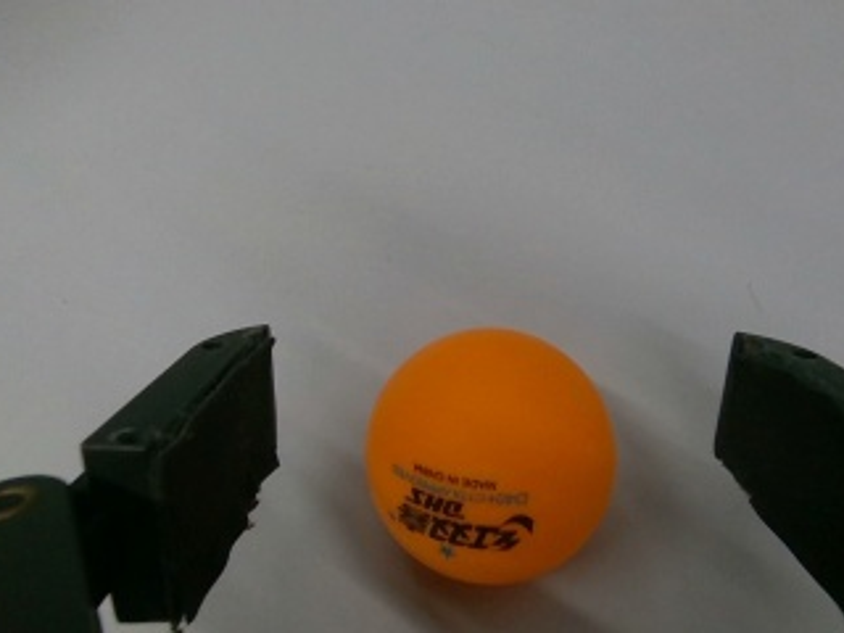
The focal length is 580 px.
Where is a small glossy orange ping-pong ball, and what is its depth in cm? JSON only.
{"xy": [489, 441], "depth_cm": 7.8}
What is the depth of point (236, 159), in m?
0.157
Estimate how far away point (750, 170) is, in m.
0.145
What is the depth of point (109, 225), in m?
0.147
